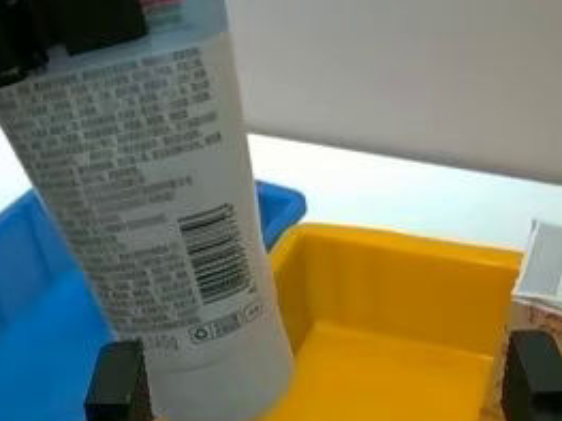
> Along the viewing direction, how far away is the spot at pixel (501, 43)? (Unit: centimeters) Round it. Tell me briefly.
From the viewpoint of this photo, the spot at pixel (501, 43) is 57cm away.
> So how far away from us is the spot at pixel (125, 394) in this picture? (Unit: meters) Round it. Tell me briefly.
The spot at pixel (125, 394) appears at a camera distance of 0.16m.
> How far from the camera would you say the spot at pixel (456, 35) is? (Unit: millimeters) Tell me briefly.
From the viewpoint of this photo, the spot at pixel (456, 35) is 583mm away.
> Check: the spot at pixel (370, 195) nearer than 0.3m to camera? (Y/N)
N
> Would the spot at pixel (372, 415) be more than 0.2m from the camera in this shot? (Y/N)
Y
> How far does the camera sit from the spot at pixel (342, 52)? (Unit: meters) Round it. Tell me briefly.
Looking through the camera, the spot at pixel (342, 52) is about 0.63m away.
